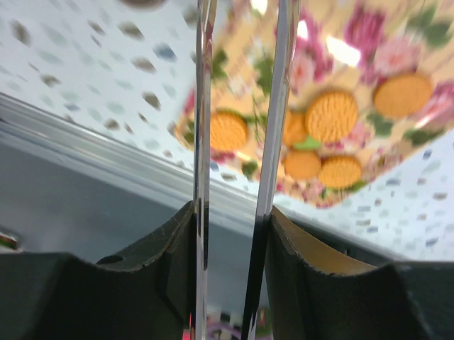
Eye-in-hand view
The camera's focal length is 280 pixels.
The approach-axis offset between the TCP and the floral tray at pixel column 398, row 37 is 12.9 centimetres.
Along the gripper's pointing direction, the large round orange cookie at pixel column 229, row 127 lies ahead of the fingertips by 13.4 centimetres.
Measured left/right from the fingertips, the floral tray sits 12.5 centimetres to the right.
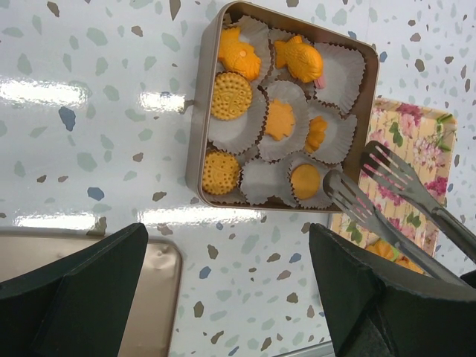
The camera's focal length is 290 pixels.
The approach-axis offset between the TCP and the paper cup at pixel column 335, row 148 is 18.0 centimetres.
Along the gripper's pointing direction, the orange cookie at pixel column 222, row 166 lies ahead of the fingertips by 13.5 centimetres.
Measured left/right from the fingertips, the orange cookie at pixel column 222, row 166 sits 1.3 centimetres to the left.
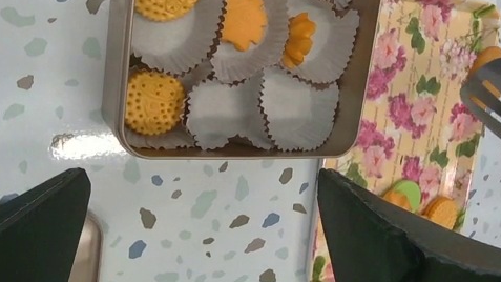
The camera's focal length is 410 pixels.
The approach-axis offset between the TCP and the orange cookie at pixel column 155, row 95 is 11.7 centimetres.
Along the gripper's pointing direction, the green cookie at pixel column 404, row 186 lies ahead of the fingertips by 13.5 centimetres.
Measured left/right from the fingertips, the paper cup at pixel column 299, row 111 sits 7.4 centimetres to the right.
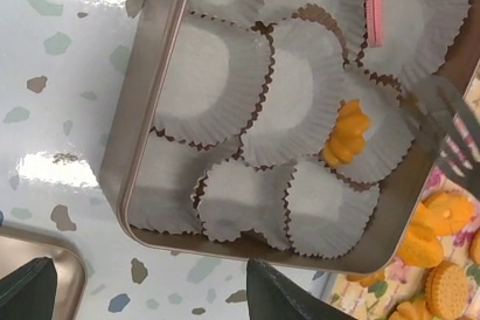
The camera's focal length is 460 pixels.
The approach-axis offset between the TCP and the large round orange cookie at pixel column 449, row 287 is 10.7 centimetres.
Measured left/right from the fingertips, the large round orange cookie at pixel column 449, row 287 sits 23.6 centimetres to the right.
